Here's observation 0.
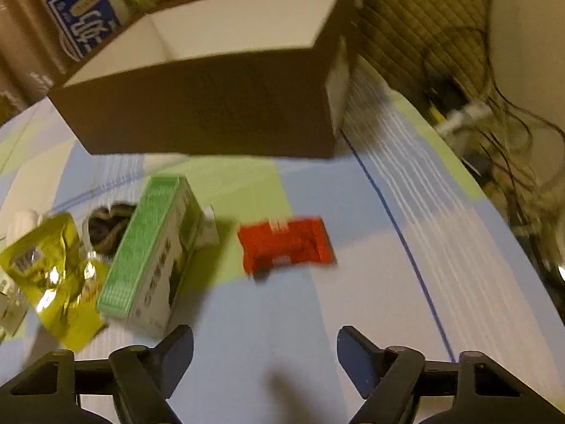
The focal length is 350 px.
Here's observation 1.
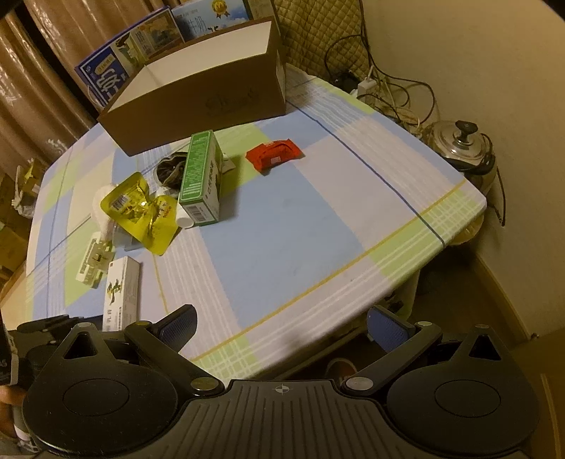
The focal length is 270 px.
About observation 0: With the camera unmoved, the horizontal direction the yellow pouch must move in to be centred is right.
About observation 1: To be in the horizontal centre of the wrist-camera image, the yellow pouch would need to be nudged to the right.
